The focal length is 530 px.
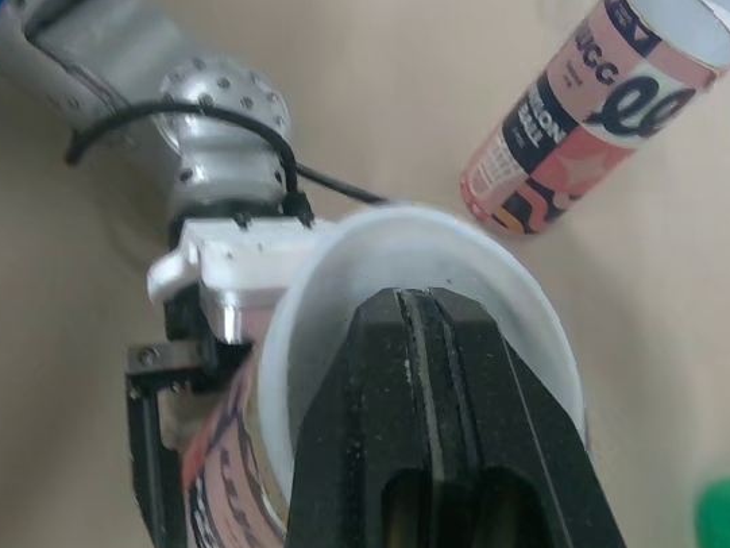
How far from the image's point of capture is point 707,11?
0.251 metres

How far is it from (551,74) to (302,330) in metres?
0.231

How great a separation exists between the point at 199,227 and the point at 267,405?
0.106m

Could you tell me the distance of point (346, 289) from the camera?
9.7 centimetres

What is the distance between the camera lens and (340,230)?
9.0 cm

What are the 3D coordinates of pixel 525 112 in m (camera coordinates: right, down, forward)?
(0.086, -0.086, 0.281)

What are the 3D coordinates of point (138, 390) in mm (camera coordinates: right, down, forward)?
(-76, 39, 180)

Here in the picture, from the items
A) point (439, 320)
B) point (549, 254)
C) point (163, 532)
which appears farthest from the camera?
point (549, 254)

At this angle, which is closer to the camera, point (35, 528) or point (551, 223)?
point (35, 528)

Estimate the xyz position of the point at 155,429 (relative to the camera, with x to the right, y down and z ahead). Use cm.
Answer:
(-7.1, 5.3, 18.2)

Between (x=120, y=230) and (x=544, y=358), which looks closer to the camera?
(x=544, y=358)

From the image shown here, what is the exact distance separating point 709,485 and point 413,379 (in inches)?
12.51

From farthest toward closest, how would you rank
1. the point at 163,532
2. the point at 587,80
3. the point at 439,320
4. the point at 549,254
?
the point at 549,254 > the point at 587,80 > the point at 163,532 > the point at 439,320

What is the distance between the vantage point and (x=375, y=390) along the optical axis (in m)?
0.064

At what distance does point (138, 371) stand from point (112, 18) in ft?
0.453

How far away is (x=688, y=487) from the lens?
11.65 inches

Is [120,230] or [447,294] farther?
[120,230]

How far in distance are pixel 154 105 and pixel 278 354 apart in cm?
14.5

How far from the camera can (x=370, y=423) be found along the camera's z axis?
6.1cm

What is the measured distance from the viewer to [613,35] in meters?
0.231

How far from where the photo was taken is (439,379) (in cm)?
6.7

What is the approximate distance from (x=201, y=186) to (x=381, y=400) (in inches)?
6.33

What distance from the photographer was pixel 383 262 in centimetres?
9.8
